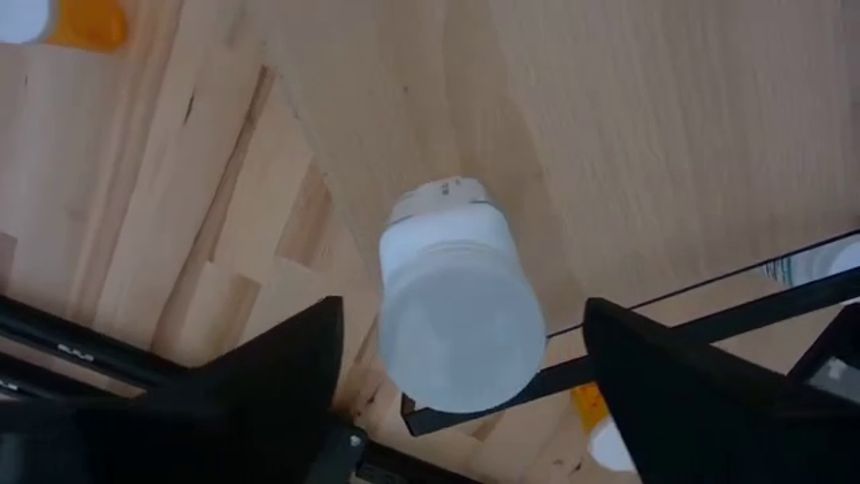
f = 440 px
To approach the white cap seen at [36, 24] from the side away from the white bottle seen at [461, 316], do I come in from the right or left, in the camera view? Left.
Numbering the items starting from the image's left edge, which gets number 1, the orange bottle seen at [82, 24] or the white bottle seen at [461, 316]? The orange bottle.
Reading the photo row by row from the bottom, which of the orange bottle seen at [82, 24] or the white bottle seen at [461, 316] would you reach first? The white bottle.
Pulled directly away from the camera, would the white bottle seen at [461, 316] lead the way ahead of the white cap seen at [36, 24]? No.
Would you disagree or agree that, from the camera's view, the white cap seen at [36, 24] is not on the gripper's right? Agree.
